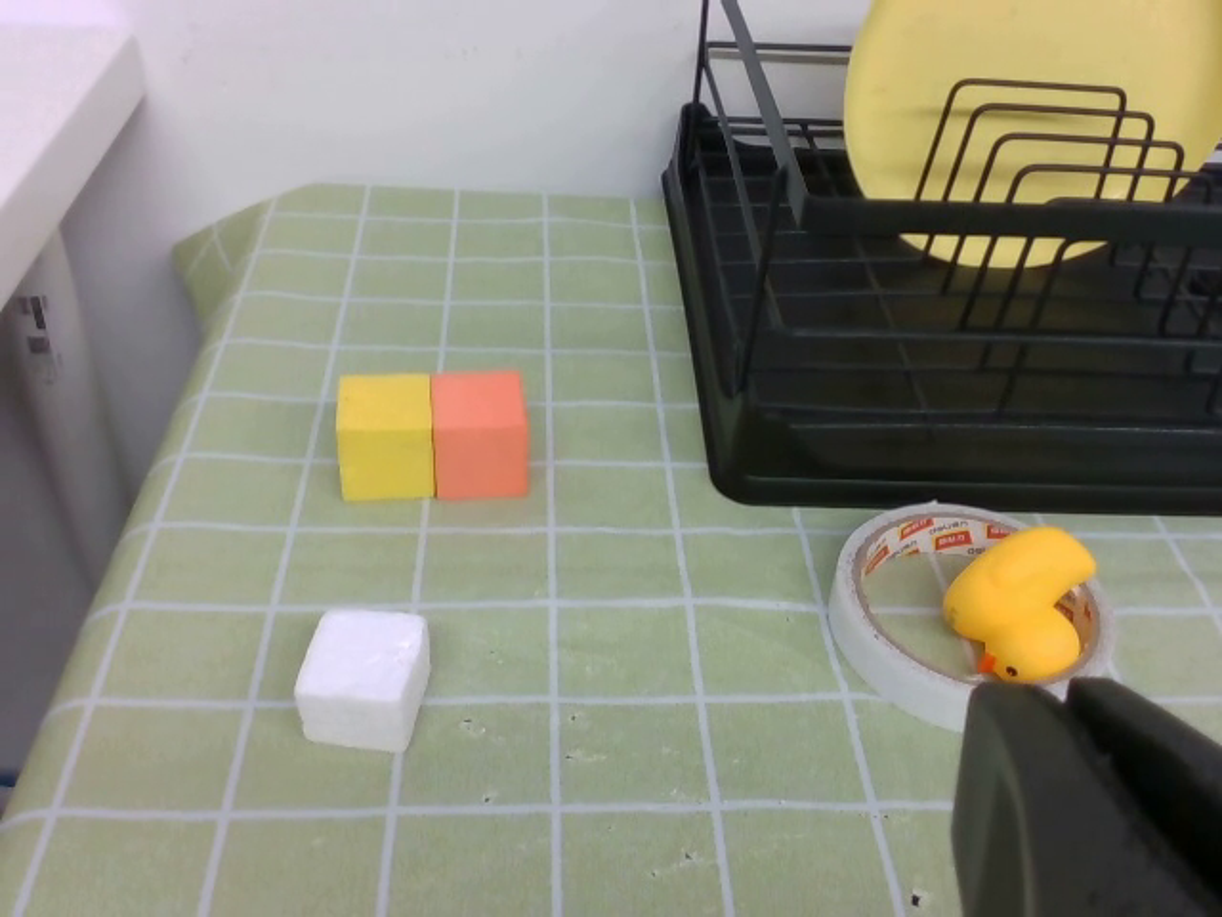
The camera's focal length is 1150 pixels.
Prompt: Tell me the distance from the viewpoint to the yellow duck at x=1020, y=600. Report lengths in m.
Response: Approximately 0.399 m.

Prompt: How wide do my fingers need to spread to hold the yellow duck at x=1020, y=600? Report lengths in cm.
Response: Somewhere near 4.9 cm.

